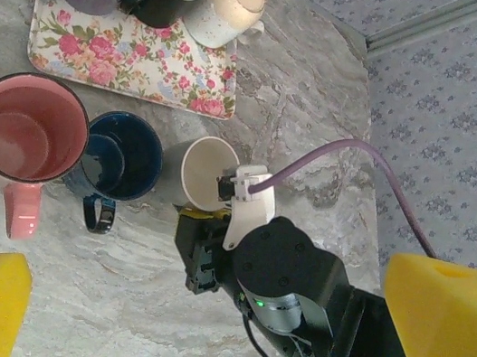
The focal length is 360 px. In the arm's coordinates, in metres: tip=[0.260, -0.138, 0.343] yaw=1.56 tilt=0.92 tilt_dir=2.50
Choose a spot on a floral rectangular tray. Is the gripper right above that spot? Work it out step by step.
Floral rectangular tray: at (102, 59)
Where the gripper would land: (4, 241)
Error right in the picture: about 0.081 m
Error up in the picture: about 0.220 m
Picture right, in the arm's axes = (cos(yaw), sin(yaw)) = (cos(1.56), sin(1.56)) = (0.011, 1.000)
Picture up, in the arm's axes = (-sin(yaw), cos(yaw)) = (-1.000, 0.011)
Move = error right * picture right + error up * picture up = 0.081 * (0.011, 1.000) + 0.220 * (-1.000, 0.011) = (-0.219, 0.083) m
Goal = tip + move = (0.260, -0.138) + (-0.219, 0.083) = (0.041, -0.055) m
Distance to move = sqrt((-0.219)^2 + 0.083^2) = 0.234 m
Lined up (within 0.02 m)? 0.234 >= 0.02, so no
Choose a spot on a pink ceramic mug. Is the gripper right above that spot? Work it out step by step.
Pink ceramic mug: at (25, 132)
Where the gripper would land: (4, 241)
Error right in the picture: about 0.004 m
Error up in the picture: about 0.111 m
Picture right, in the arm's axes = (cos(yaw), sin(yaw)) = (cos(1.56), sin(1.56)) = (0.011, 1.000)
Picture up, in the arm's axes = (-sin(yaw), cos(yaw)) = (-1.000, 0.011)
Move = error right * picture right + error up * picture up = 0.004 * (0.011, 1.000) + 0.111 * (-1.000, 0.011) = (-0.111, 0.005) m
Goal = tip + move = (0.260, -0.138) + (-0.111, 0.005) = (0.149, -0.133) m
Distance to move = sqrt((-0.111)^2 + 0.005^2) = 0.111 m
Lined up (within 0.02 m)? 0.111 >= 0.02, so no
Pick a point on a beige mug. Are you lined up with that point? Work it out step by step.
Beige mug: at (231, 3)
Where the gripper would land: (4, 241)
Error right in the picture: about 0.213 m
Error up in the picture: about 0.301 m
Picture right, in the arm's axes = (cos(yaw), sin(yaw)) = (cos(1.56), sin(1.56)) = (0.011, 1.000)
Picture up, in the arm's axes = (-sin(yaw), cos(yaw)) = (-1.000, 0.011)
Move = error right * picture right + error up * picture up = 0.213 * (0.011, 1.000) + 0.301 * (-1.000, 0.011) = (-0.299, 0.216) m
Goal = tip + move = (0.260, -0.138) + (-0.299, 0.216) = (-0.039, 0.078) m
Distance to move = sqrt((-0.299)^2 + 0.216^2) = 0.369 m
Lined up (within 0.02 m)? 0.369 >= 0.02, so no
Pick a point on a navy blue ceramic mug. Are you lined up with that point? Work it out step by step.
Navy blue ceramic mug: at (120, 161)
Where the gripper would land: (4, 241)
Error right in the picture: about 0.114 m
Error up in the picture: about 0.094 m
Picture right, in the arm's axes = (cos(yaw), sin(yaw)) = (cos(1.56), sin(1.56)) = (0.011, 1.000)
Picture up, in the arm's axes = (-sin(yaw), cos(yaw)) = (-1.000, 0.011)
Move = error right * picture right + error up * picture up = 0.114 * (0.011, 1.000) + 0.094 * (-1.000, 0.011) = (-0.093, 0.115) m
Goal = tip + move = (0.260, -0.138) + (-0.093, 0.115) = (0.167, -0.023) m
Distance to move = sqrt((-0.093)^2 + 0.115^2) = 0.148 m
Lined up (within 0.02 m)? 0.148 >= 0.02, so no
